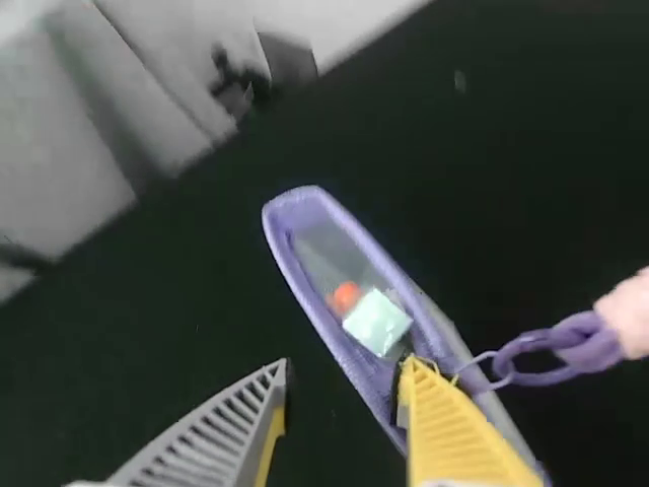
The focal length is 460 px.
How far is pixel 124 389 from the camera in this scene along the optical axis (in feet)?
1.335

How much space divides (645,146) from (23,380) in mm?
596

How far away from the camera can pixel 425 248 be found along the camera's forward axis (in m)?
0.389

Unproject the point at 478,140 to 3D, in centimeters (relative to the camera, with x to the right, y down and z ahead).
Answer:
(15.4, -9.2, 43.1)

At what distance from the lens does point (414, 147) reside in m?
0.448

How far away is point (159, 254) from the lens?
474 millimetres

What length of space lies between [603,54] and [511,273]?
253 mm

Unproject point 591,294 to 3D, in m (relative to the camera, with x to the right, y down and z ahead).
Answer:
(0.202, 0.040, 0.336)

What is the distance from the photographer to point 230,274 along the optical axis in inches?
17.18

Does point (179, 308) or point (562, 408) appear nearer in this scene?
point (562, 408)

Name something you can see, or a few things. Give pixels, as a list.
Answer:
- pale eraser [378,323]

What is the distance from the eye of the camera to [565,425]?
0.304 m

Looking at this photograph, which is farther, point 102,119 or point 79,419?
point 102,119

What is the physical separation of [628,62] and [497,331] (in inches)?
11.64

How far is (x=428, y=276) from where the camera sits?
376 millimetres

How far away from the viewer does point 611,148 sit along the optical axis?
1.280ft

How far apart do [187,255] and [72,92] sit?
0.311 meters
